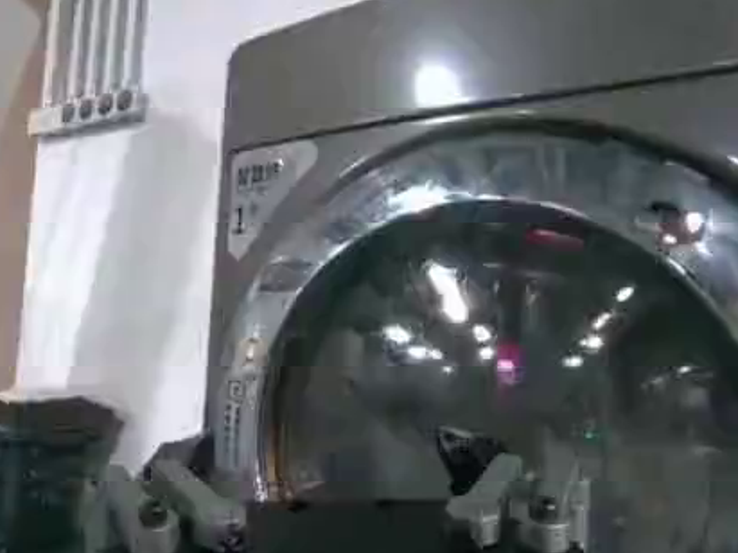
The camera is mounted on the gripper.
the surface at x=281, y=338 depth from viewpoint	62.7 centimeters.
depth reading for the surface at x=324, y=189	67.1 centimeters.
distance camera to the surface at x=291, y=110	70.5 centimeters.
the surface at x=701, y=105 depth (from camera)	51.4 centimeters.
